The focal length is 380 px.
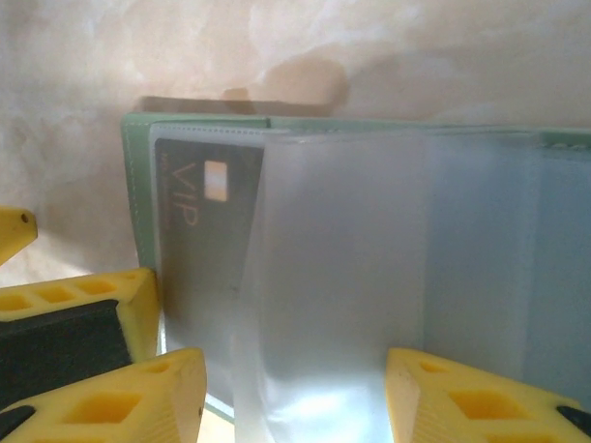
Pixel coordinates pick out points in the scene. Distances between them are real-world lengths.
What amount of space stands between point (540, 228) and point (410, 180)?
28 mm

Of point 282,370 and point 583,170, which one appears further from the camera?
point 282,370

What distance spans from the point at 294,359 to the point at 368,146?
0.191 ft

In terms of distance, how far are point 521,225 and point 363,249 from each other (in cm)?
3.4

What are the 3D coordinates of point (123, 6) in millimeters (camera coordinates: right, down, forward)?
(-59, -74, 129)

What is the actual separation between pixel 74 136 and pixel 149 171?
0.058m

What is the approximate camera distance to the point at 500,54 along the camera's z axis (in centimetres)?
7.7

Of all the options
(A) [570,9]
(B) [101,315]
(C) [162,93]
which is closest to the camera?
(A) [570,9]

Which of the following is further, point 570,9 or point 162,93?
point 162,93

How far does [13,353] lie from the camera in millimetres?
80

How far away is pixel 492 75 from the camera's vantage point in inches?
3.09

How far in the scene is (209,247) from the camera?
11.5 cm

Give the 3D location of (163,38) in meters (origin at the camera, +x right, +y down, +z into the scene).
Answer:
(-0.043, -0.059, 0.122)

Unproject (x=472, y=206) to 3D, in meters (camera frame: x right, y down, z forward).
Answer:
(0.038, -0.003, 0.082)

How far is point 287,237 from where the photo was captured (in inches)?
3.74

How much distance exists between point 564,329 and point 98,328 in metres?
0.108

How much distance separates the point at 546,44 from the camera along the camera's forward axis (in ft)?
0.240

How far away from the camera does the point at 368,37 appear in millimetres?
90

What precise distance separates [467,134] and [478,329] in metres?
0.044

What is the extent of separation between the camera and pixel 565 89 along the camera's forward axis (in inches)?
2.87

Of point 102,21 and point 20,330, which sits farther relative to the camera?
point 102,21

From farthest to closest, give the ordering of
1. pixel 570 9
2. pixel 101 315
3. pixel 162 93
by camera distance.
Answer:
pixel 162 93 > pixel 101 315 > pixel 570 9

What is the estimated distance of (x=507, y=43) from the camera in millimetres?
76
